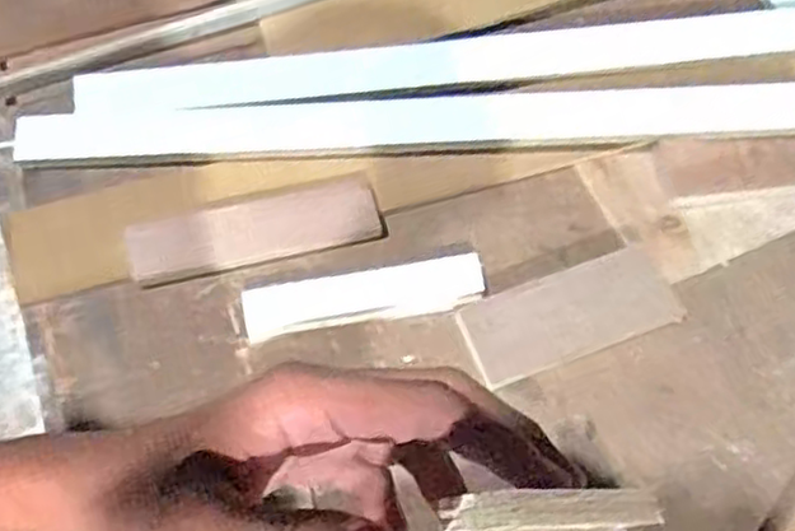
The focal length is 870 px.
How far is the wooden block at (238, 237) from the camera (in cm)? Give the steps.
Opposite edges: (127, 257), (377, 204)
True span: about 22.5 cm
Apparent span = sqrt((377 - 127)^2 + (257 - 204)^2) = 256 px
Distance = focal length * true span / apparent span = 870 * 22.5 / 256 = 76.5 cm
